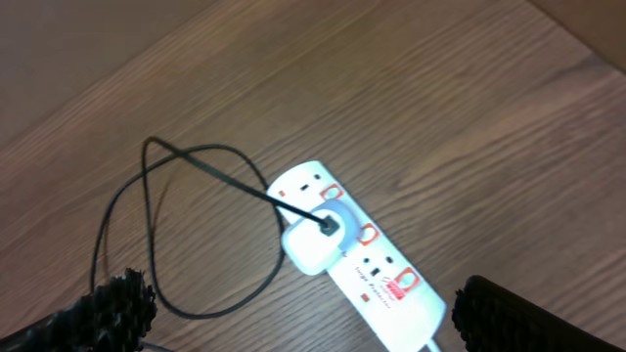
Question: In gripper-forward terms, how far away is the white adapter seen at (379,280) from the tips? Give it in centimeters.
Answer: 15.2

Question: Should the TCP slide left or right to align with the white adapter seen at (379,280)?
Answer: right

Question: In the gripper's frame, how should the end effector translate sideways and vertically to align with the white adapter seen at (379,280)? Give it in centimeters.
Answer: right 6.2 and down 13.7

